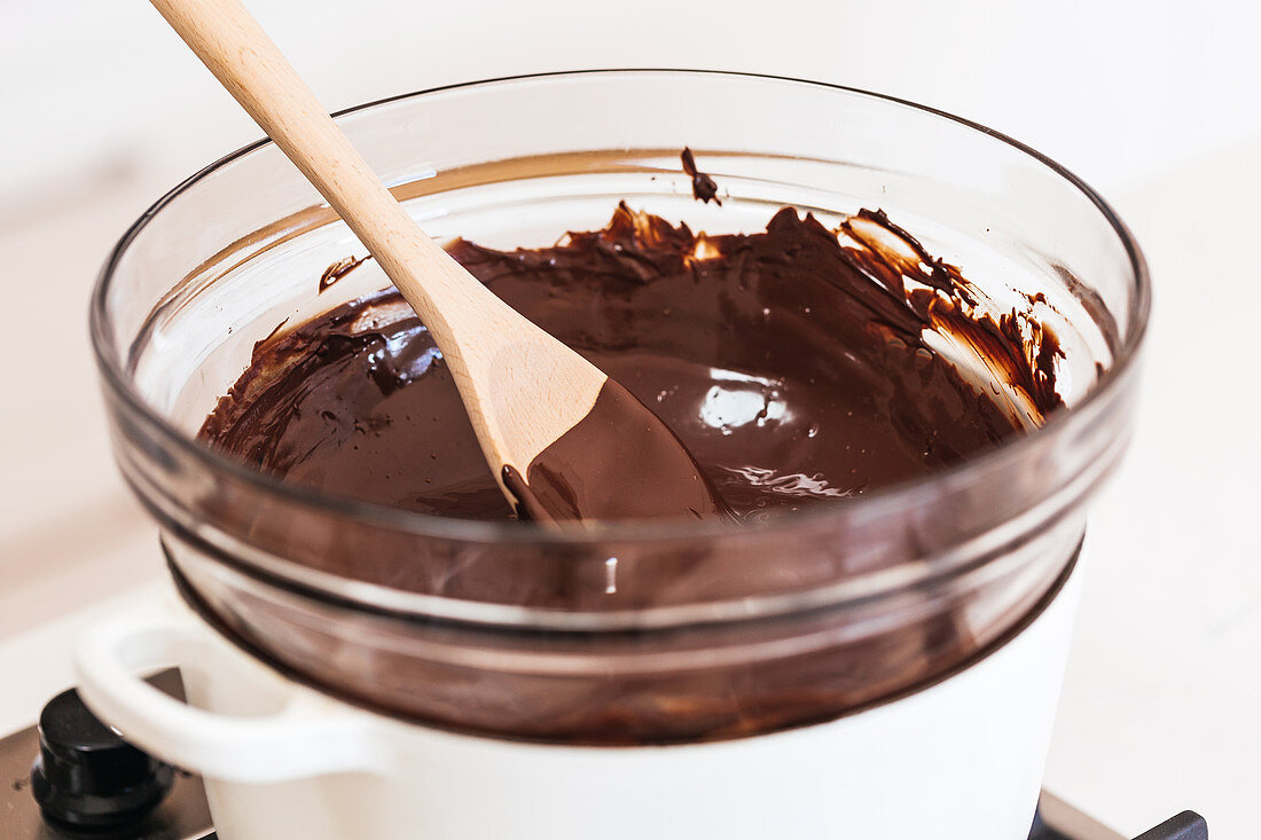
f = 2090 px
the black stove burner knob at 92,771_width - 3.7 centimetres
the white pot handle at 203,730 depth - 42.1 centimetres
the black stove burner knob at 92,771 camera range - 55.1 centimetres
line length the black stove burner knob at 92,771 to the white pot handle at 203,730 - 14.5 centimetres
